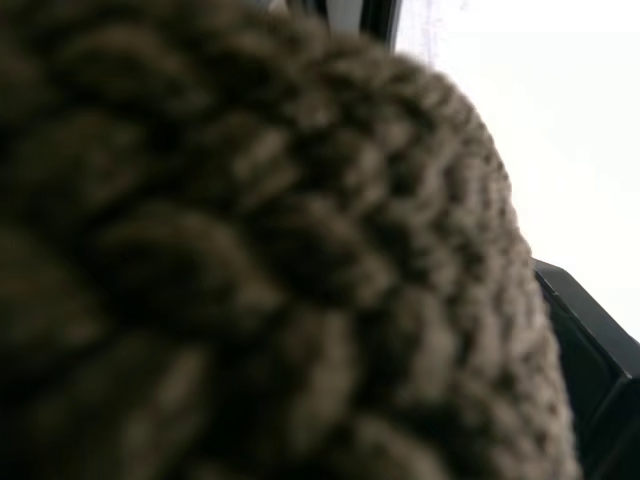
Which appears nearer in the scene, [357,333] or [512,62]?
[357,333]

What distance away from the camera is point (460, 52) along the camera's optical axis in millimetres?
631

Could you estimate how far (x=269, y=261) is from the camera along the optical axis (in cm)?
3.8

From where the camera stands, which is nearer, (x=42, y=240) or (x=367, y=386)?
(x=42, y=240)

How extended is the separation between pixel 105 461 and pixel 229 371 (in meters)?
0.016

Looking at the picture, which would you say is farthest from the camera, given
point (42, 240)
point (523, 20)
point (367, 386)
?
point (523, 20)

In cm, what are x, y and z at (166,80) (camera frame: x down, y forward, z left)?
(-1.5, 3.6, 1.4)

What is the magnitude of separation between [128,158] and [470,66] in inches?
27.51

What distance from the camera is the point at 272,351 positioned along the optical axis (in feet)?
0.152

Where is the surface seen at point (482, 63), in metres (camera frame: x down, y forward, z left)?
(-0.274, 0.609, -0.260)

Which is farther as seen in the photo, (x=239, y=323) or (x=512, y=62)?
(x=512, y=62)

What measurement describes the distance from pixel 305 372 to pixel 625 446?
0.362ft

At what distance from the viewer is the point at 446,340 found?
5.3 centimetres

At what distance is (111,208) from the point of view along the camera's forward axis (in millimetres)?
35

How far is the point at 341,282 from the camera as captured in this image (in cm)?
4.8

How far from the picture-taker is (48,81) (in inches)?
1.32

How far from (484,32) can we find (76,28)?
0.690 meters

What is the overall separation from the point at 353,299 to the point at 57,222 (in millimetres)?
33

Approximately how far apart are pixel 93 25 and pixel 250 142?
0.68 inches

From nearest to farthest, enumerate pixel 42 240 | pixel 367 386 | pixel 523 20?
1. pixel 42 240
2. pixel 367 386
3. pixel 523 20

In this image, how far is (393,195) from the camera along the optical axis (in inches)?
2.22

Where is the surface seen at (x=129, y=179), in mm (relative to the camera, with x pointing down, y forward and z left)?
(-5, 36, 17)

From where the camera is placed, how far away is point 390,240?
5.5 cm
